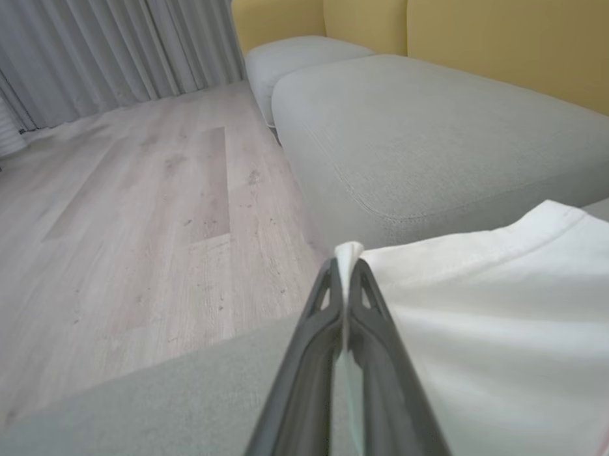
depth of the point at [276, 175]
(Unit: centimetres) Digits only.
136.2
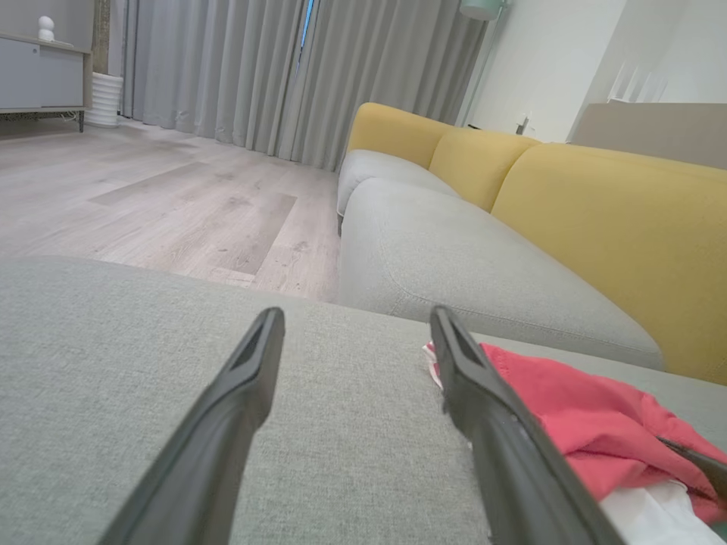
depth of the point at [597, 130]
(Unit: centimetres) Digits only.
157.2
